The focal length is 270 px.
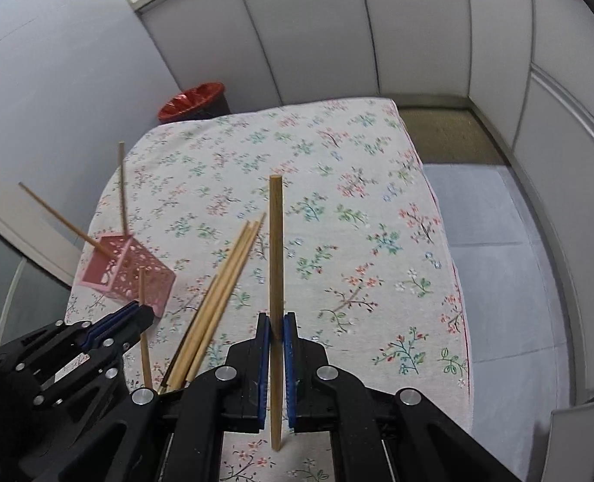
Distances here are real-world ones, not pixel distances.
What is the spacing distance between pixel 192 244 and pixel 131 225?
0.560 feet

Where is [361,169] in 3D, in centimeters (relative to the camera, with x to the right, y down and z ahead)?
(9.2, -10.2, 36.4)

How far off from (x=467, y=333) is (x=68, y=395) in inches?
12.42

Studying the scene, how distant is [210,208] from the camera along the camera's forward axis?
39.2 cm

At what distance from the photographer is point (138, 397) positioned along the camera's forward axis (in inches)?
2.28

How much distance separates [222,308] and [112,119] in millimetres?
726

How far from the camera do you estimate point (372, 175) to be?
353 millimetres

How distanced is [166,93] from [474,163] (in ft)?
3.774

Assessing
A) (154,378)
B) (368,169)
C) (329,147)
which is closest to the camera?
(154,378)

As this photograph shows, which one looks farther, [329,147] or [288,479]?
[329,147]

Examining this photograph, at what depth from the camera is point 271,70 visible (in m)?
0.867

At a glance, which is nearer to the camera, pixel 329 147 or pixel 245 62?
pixel 329 147

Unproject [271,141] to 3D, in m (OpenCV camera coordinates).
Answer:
(-0.042, -0.178, 0.448)

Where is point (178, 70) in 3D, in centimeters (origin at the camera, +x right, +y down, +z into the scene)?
(-46.4, -70.9, 84.5)

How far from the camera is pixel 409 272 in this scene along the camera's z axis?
0.867 feet

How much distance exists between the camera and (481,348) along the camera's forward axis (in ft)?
1.465

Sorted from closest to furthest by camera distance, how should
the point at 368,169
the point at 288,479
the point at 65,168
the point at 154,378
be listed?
the point at 288,479, the point at 154,378, the point at 368,169, the point at 65,168

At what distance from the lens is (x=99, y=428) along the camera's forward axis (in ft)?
0.142

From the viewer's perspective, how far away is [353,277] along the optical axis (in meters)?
0.280

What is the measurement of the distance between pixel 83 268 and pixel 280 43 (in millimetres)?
926

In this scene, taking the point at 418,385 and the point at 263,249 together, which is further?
the point at 263,249

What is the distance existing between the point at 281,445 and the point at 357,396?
0.632 feet

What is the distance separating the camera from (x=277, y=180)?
0.120 m
